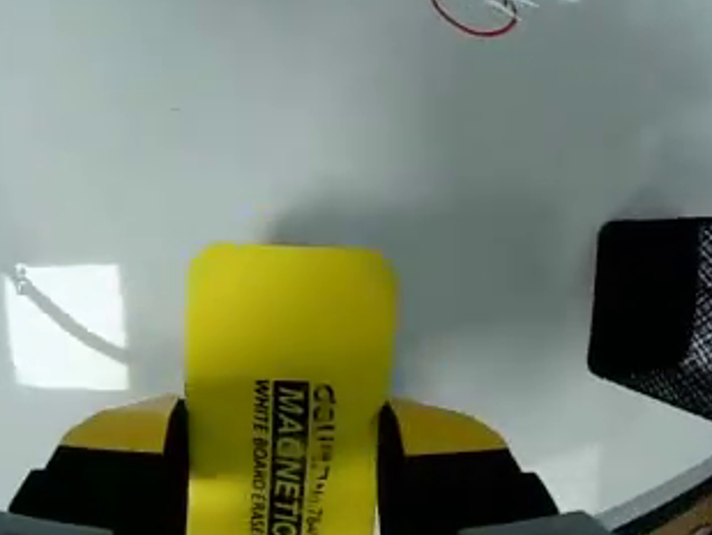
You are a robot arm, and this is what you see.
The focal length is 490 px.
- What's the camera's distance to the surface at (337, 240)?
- Depth: 17.7 cm.
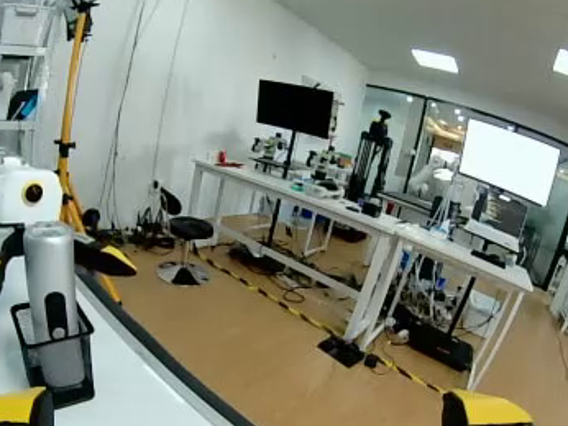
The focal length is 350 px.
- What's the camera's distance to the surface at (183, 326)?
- Depth: 171.5 cm.
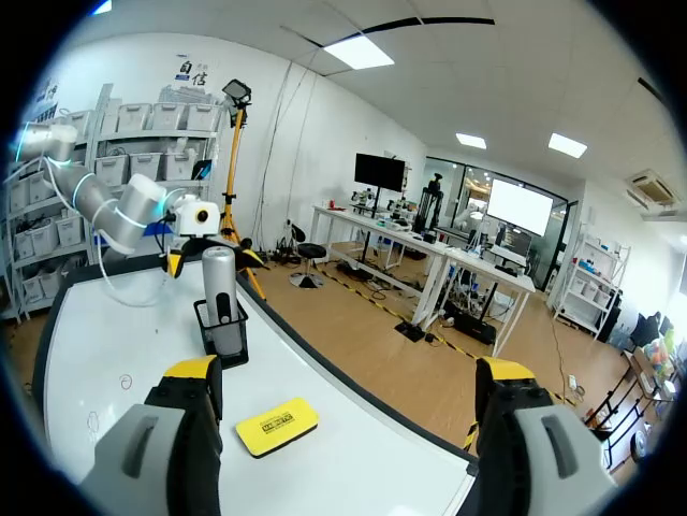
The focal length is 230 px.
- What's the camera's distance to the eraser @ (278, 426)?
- Depth: 22.2 cm.
